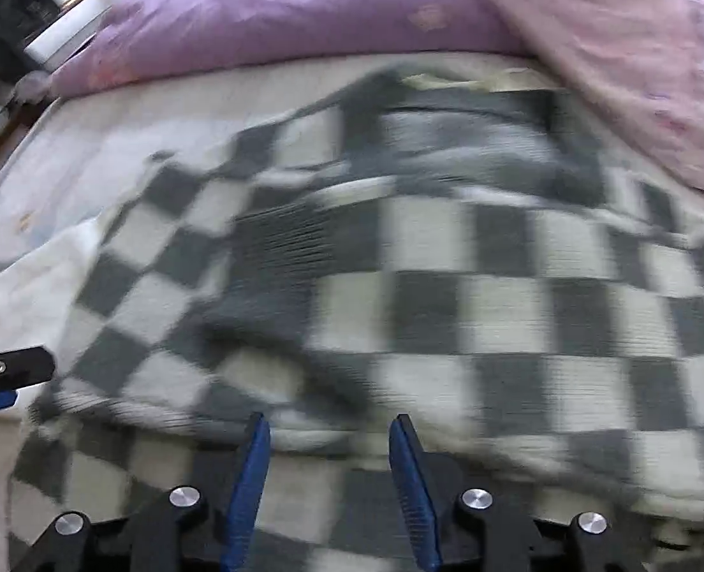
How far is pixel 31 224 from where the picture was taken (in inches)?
15.01

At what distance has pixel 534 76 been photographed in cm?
34.7

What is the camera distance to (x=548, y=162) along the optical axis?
0.912ft

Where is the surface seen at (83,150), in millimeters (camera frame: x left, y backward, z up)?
(366, -433, 202)

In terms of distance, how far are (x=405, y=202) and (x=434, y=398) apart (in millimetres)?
132

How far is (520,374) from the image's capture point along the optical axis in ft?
0.700

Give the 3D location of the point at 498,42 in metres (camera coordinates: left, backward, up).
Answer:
(-0.167, -0.358, 0.276)

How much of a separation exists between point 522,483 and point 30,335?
422mm

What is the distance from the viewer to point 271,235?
27.1 cm

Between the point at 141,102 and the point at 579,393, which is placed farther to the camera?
the point at 141,102

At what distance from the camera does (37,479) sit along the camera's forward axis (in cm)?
21.9

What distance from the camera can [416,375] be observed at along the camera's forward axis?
0.725ft

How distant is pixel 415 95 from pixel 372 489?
32.4 cm

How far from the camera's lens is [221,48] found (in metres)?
0.419

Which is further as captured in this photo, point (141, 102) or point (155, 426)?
point (141, 102)

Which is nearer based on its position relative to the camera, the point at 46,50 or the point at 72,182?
the point at 72,182

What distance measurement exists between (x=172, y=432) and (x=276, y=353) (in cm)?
8.9

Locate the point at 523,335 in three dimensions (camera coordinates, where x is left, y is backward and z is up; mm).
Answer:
(-105, -223, -28)

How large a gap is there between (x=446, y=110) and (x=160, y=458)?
0.356 meters

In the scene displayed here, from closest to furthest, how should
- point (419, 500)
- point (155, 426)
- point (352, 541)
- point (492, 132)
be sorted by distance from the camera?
point (419, 500), point (352, 541), point (155, 426), point (492, 132)

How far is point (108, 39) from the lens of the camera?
1.514ft

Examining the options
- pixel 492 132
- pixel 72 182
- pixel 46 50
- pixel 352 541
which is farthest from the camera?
pixel 46 50

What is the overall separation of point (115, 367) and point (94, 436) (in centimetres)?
5.6
